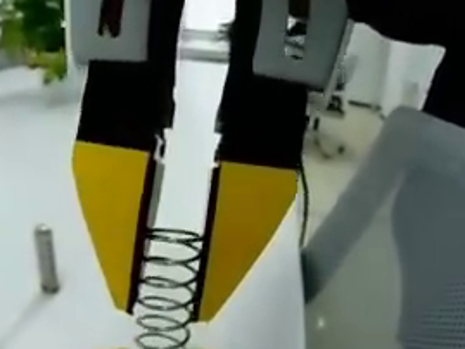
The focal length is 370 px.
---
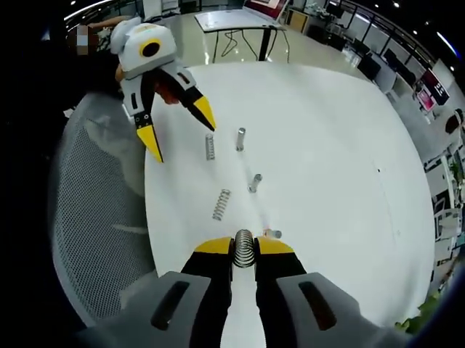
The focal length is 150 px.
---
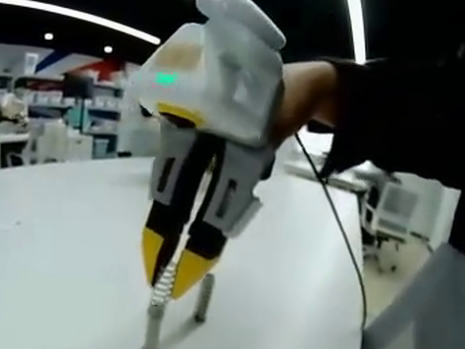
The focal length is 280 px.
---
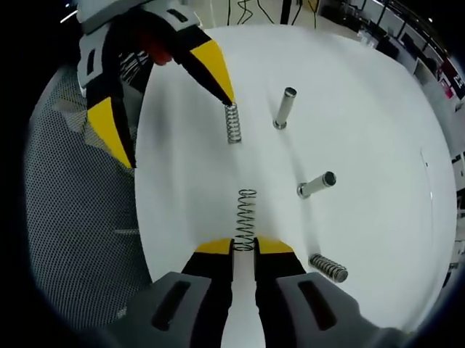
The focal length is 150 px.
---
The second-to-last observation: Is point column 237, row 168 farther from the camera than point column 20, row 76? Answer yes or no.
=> No.
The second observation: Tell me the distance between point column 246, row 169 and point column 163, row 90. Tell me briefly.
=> Somewhere around 203 mm.
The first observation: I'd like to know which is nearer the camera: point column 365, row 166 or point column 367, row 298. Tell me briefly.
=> Pretty sure it's point column 367, row 298.
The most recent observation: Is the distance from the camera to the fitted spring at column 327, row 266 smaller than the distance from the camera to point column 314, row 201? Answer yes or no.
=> Yes.
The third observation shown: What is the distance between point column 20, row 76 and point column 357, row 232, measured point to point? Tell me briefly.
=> I get 4948 mm.
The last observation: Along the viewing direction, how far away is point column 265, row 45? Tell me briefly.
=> The depth is 241 mm.
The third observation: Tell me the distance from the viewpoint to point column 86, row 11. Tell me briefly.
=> Approximately 3500 mm.
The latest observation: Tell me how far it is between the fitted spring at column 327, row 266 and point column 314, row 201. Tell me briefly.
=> Around 75 mm, point to point.
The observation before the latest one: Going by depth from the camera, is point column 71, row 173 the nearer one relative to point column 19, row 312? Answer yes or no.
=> No.
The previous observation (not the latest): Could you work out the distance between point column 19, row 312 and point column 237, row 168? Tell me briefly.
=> That's roughly 268 mm.
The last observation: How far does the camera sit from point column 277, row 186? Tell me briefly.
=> Around 162 mm.
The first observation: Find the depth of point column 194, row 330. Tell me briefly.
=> Estimated at 238 mm.
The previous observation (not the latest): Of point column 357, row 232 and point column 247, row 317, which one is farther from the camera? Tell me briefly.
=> I think point column 357, row 232.
